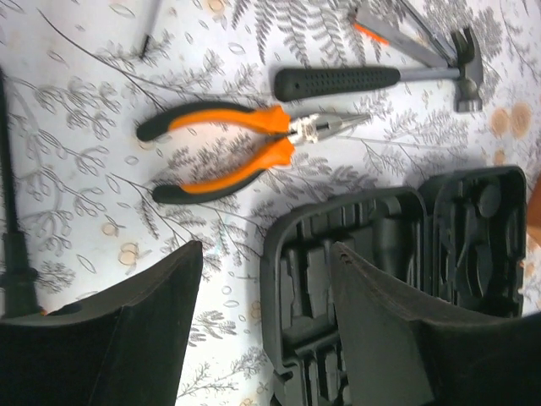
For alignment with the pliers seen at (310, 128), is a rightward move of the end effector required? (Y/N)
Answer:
Y
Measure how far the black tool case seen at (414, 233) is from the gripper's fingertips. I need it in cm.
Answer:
The black tool case seen at (414, 233) is 16.9 cm away.
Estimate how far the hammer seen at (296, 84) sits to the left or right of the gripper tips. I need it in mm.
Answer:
I'd say 19 mm right.
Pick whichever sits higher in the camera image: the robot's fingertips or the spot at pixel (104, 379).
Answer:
In the camera image, the robot's fingertips appear higher than the spot at pixel (104, 379).
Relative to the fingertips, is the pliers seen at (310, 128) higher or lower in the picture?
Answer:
The pliers seen at (310, 128) is higher in the picture.
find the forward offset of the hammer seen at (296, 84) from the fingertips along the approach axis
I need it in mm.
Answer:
The hammer seen at (296, 84): 117 mm.
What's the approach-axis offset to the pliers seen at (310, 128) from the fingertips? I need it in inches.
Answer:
Close to 4.0 in.
